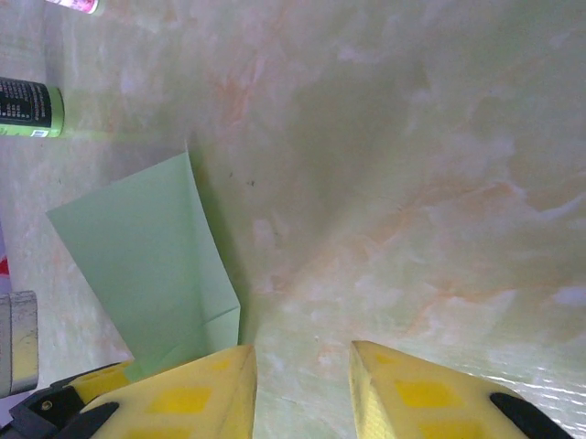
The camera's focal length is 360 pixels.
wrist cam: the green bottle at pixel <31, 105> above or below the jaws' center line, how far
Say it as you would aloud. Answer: Thirty-three millimetres up
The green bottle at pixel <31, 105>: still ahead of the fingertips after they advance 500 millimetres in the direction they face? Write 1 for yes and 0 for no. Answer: 0
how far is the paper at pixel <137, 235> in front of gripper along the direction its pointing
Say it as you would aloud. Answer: Ninety-nine millimetres
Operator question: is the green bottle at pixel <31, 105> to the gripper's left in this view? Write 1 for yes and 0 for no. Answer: 1
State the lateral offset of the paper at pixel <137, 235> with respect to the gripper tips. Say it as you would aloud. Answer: Eighty-six millimetres to the left
